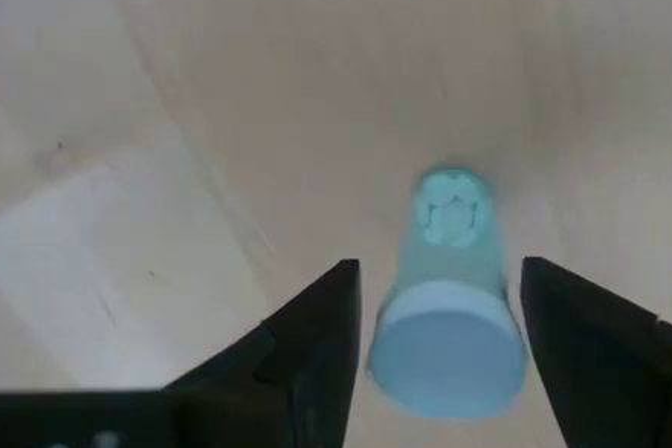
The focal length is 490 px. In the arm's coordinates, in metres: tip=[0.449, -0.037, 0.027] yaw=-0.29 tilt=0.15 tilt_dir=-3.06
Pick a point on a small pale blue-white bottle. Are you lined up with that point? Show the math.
Small pale blue-white bottle: pixel (445, 309)
Where the gripper would land: (446, 282)
Gap right in the picture ~ 0.000 m
Gap up in the picture ~ 0.010 m (measured parallel to the ground, though from here the point appears below the landing spot)
Picture right, in the arm's axes = (cos(yaw), sin(yaw)) = (cos(-0.29), sin(-0.29)) = (0.958, -0.286)
Picture up, in the arm's axes = (-sin(yaw), cos(yaw)) = (0.286, 0.958)
Move = gap right * picture right + gap up * picture up = 0.000 * (0.958, -0.286) + 0.010 * (0.286, 0.958) = (0.003, 0.010) m
New position = tip + move = (0.449, -0.037) + (0.003, 0.010) = (0.452, -0.027) m
Distance to move = sqrt(0.003**2 + 0.010**2) = 0.010 m
Lined up (within 0.02 m)? 0.010 < 0.02, so yes
